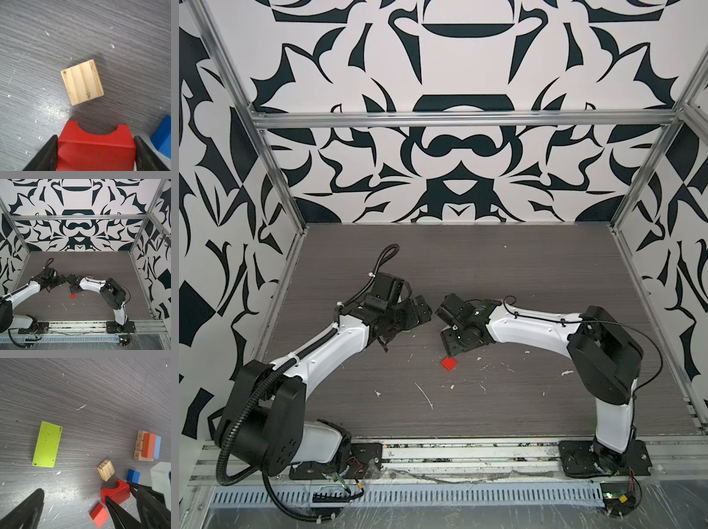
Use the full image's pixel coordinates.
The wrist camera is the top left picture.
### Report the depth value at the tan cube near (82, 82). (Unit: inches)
3.6 in.

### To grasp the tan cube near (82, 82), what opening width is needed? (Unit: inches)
1.1 in.

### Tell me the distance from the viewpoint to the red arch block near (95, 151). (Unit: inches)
3.2 in.

